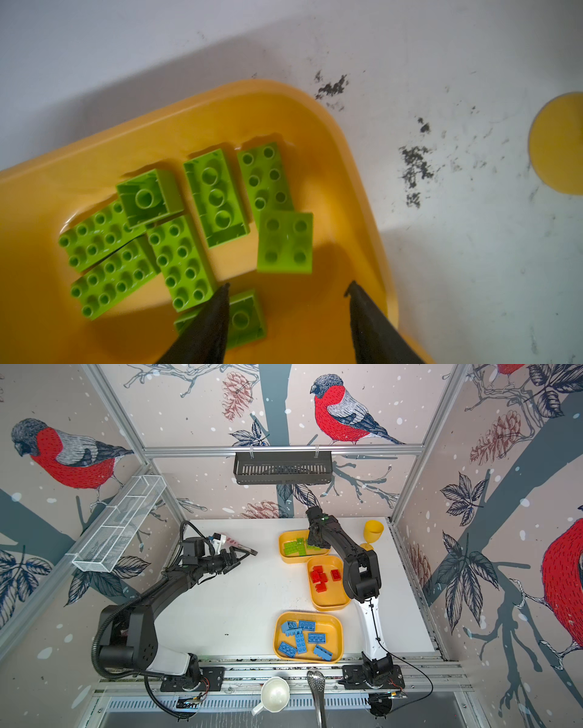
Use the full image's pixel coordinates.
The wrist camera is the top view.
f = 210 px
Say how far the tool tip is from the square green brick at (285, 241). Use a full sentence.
Measured at the fingertips, my distance to the square green brick at (285, 241) is 3.1 centimeters.
